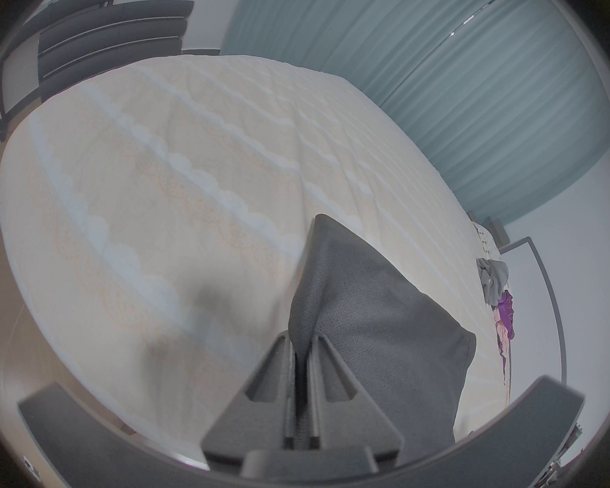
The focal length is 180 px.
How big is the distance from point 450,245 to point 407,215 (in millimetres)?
240

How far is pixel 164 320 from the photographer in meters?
0.072

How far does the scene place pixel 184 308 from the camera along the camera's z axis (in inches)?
3.16

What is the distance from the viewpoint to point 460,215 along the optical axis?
0.788 meters

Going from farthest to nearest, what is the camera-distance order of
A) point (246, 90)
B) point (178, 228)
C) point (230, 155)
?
point (246, 90)
point (230, 155)
point (178, 228)

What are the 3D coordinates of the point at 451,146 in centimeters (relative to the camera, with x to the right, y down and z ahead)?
(118.8, -78.4, 105.7)

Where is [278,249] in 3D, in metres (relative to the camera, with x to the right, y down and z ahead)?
(-0.019, 0.004, 0.127)

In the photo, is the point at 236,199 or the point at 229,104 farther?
the point at 229,104

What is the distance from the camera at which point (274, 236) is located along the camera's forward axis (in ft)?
0.424

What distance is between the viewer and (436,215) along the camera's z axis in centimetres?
42.1

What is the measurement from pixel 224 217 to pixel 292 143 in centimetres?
13.6

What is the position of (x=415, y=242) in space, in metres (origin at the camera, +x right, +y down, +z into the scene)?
(0.182, -0.003, 0.263)

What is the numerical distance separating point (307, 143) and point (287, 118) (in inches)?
2.16

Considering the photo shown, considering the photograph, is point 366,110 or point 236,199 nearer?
point 236,199

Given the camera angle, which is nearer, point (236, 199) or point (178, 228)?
point (178, 228)

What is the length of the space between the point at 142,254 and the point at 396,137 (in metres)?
0.864

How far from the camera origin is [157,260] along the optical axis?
8.1 centimetres

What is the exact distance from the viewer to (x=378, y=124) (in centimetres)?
55.8

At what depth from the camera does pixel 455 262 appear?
1.205 feet

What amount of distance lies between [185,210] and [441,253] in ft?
1.422

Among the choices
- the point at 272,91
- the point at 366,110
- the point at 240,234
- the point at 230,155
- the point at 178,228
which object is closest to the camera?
the point at 178,228

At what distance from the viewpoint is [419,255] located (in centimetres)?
25.2

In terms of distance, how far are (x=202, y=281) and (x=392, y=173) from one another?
0.389m
